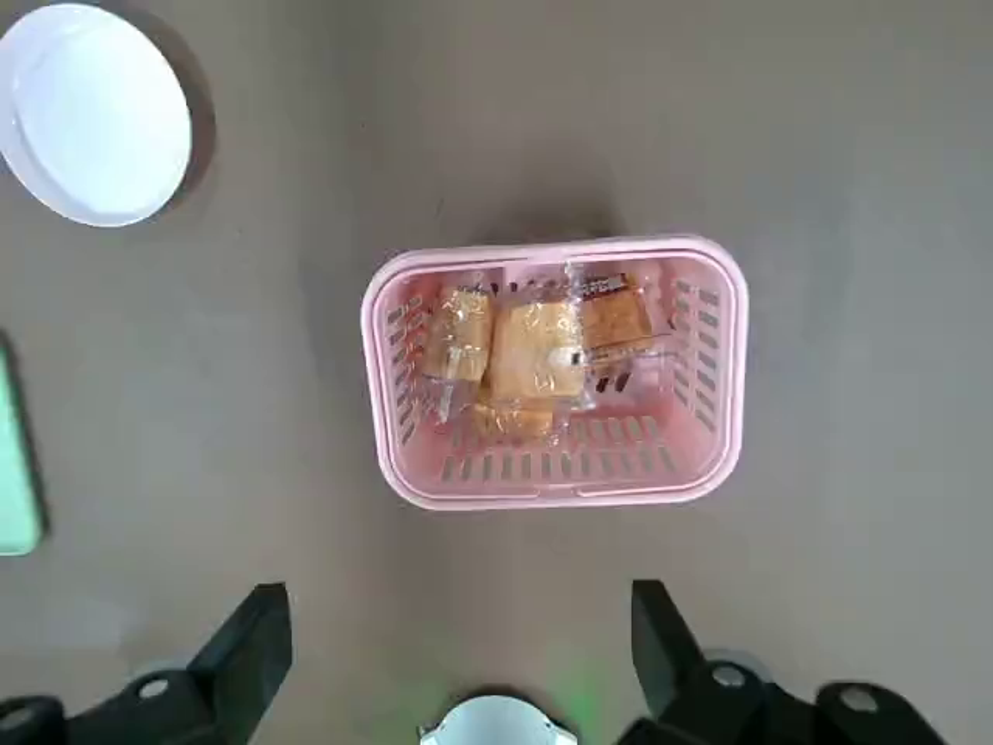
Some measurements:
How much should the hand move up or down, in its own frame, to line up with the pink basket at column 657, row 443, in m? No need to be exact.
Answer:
Shift 0.05 m down.
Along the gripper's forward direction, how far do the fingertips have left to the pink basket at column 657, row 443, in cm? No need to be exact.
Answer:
38 cm ahead.
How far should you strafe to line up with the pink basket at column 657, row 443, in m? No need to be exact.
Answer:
From here, 0.15 m right.
